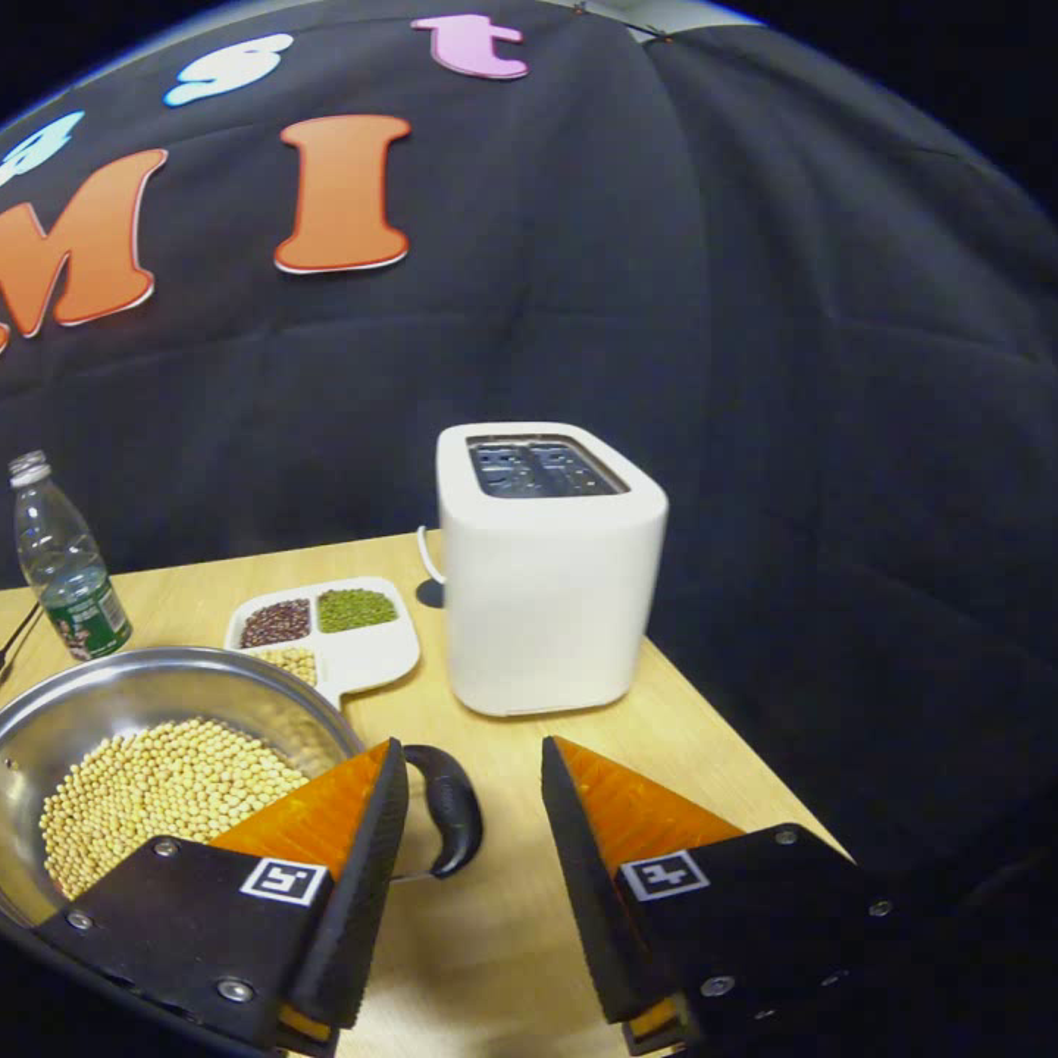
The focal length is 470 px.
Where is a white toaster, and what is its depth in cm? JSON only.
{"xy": [548, 566], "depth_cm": 21.9}
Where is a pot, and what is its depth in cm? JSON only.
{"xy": [112, 706], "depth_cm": 22.4}
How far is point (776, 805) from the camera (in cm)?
18.1
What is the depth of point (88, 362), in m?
0.381
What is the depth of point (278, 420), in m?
0.504
